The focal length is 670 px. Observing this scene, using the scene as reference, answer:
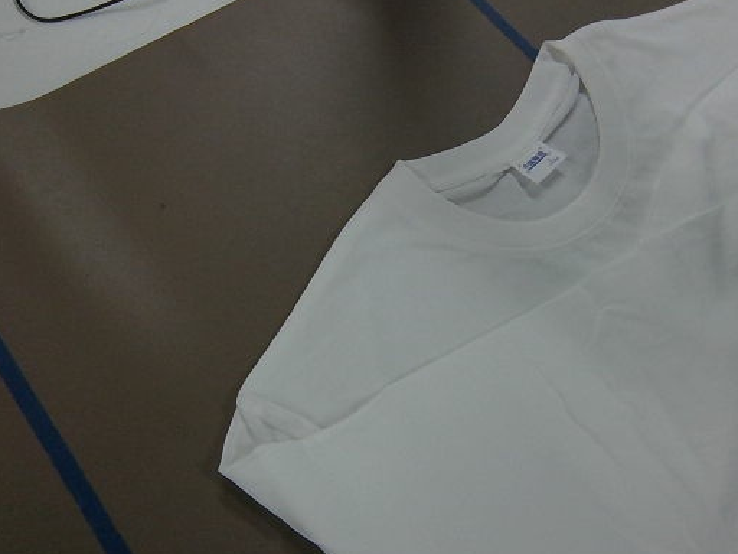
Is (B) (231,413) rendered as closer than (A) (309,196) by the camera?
Yes

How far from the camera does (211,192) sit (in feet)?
1.385

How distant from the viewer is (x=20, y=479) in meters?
0.346

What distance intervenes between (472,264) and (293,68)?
0.613 ft

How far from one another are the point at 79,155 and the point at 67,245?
6.4cm

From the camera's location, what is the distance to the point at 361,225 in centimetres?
41.5

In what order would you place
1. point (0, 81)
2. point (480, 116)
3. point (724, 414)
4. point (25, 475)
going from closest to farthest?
point (25, 475)
point (724, 414)
point (480, 116)
point (0, 81)

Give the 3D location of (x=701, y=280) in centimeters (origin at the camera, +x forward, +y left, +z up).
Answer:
(40.7, -20.4, -0.2)

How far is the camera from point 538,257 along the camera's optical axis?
41.4cm

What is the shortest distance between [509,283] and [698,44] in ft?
0.831

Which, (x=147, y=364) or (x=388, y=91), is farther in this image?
(x=388, y=91)

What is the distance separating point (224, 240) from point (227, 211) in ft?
0.066

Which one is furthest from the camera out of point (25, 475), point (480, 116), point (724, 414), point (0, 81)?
point (0, 81)

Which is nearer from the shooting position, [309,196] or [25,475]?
[25,475]

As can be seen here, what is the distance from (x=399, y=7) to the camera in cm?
49.4

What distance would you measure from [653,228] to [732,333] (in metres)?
0.080

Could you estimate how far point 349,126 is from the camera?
0.449 m

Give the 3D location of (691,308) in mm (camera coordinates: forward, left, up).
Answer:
(399, -194, -19)

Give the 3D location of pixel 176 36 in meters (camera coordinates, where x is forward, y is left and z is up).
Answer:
(0.471, 0.133, 0.166)

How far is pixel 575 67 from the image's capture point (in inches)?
18.57

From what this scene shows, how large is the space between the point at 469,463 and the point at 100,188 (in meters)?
0.276

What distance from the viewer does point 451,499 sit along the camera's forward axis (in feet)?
1.150

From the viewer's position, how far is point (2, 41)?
59.3 cm
